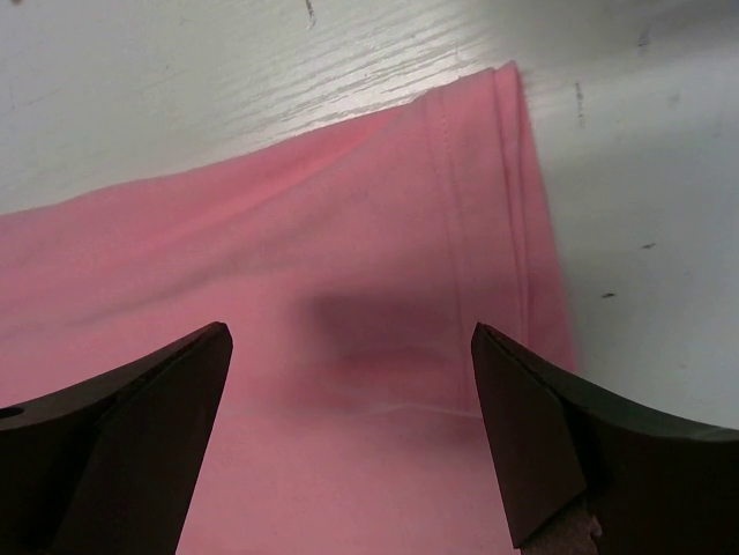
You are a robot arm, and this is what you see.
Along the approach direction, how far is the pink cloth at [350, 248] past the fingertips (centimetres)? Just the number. 4.7
